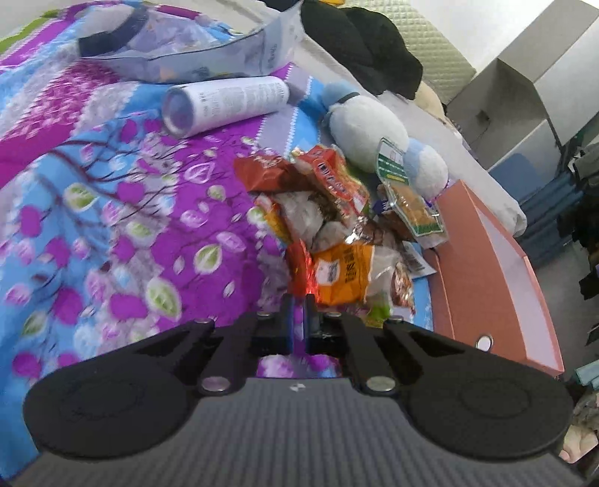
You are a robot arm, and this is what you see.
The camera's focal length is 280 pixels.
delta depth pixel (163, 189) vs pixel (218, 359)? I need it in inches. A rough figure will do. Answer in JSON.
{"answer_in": 5}
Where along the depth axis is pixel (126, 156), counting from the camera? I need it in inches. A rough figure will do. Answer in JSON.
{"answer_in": 8}
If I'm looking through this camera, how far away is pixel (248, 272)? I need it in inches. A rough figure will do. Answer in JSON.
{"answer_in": 8}
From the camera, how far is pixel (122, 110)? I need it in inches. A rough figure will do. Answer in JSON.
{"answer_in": 8}
